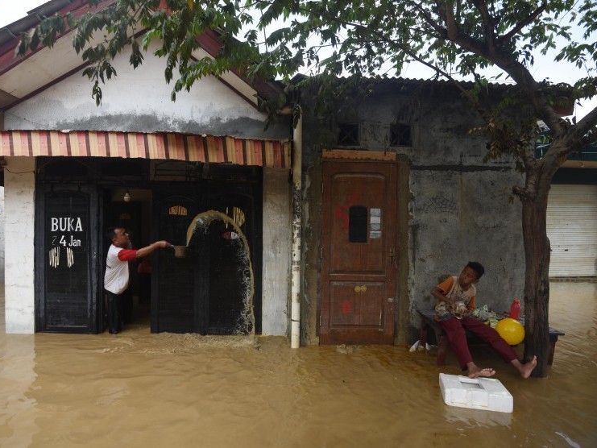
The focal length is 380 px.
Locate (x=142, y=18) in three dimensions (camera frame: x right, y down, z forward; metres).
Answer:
(-1.62, -2.13, 3.87)

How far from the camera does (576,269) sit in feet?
41.4

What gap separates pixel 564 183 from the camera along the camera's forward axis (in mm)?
12428

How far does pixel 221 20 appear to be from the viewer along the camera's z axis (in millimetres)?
4114

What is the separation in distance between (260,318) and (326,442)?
285 cm

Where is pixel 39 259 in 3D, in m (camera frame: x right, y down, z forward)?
(-4.11, 0.56, 5.89)

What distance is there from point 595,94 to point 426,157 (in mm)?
2112

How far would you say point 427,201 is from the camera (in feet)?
19.4

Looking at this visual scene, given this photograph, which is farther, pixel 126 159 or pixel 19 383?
pixel 126 159

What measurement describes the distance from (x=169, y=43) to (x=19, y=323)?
508cm

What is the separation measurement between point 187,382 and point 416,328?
3.48 m

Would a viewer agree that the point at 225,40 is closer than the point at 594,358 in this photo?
Yes

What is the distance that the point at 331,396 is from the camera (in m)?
4.19

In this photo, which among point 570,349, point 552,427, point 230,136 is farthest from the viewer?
point 570,349

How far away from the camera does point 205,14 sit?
3.87 m

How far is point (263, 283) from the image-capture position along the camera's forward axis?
5.97 m

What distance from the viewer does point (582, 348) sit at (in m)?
6.05

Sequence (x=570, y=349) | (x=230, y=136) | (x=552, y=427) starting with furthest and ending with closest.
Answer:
(x=570, y=349) → (x=230, y=136) → (x=552, y=427)

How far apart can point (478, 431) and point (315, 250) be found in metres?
3.01

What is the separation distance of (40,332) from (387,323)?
551 centimetres

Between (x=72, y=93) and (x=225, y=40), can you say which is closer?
(x=225, y=40)

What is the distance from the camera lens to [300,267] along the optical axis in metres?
5.65

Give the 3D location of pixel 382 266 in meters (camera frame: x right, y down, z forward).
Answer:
(1.28, 0.65, 5.84)
